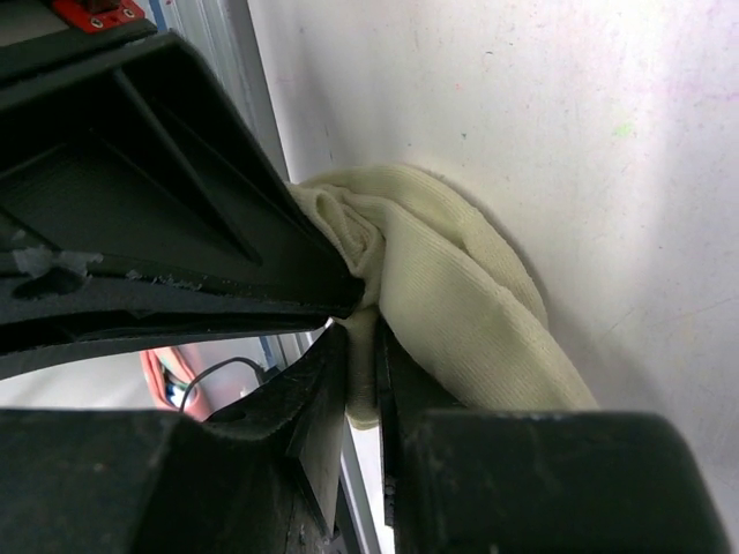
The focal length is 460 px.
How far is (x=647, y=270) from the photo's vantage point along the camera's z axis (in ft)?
0.26

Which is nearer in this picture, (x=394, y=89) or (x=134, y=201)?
(x=134, y=201)

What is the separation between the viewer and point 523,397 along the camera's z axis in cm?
9.5

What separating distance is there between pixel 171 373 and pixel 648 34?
736mm

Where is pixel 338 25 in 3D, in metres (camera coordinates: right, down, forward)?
(-0.010, -0.065, 0.118)

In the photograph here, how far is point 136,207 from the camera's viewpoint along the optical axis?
90 mm

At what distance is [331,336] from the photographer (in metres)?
0.13

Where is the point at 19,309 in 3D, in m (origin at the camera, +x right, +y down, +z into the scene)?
(-0.059, 0.006, 0.074)

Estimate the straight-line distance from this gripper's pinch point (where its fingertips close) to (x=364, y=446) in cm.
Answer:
10.9

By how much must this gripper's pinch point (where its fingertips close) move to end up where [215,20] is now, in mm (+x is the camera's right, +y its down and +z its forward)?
(-56, -113, 18)

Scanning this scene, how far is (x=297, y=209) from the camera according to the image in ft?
0.40

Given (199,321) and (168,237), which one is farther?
(199,321)

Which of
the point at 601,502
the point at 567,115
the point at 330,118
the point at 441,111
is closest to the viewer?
the point at 601,502

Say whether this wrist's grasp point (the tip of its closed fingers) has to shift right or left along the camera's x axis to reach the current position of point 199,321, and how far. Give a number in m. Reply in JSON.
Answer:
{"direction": "left", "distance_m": 0.039}

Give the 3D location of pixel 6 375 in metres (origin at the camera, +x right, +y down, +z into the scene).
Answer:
(-0.078, 0.021, 0.094)

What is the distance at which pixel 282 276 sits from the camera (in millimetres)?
109

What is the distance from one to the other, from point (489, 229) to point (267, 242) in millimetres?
53

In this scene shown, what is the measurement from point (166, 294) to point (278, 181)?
44 millimetres

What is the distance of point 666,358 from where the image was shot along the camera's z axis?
84mm

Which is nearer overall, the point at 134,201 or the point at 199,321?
the point at 134,201

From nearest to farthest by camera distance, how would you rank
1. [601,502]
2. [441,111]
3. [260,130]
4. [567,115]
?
1. [601,502]
2. [567,115]
3. [441,111]
4. [260,130]

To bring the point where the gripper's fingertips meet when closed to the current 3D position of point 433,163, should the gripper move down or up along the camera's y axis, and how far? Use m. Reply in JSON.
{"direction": "up", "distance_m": 0.046}

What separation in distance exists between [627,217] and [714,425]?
42 millimetres

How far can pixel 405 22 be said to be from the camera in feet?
0.33

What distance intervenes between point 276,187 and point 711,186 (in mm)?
92

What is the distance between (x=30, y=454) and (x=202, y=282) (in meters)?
0.06

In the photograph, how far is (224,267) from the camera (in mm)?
98
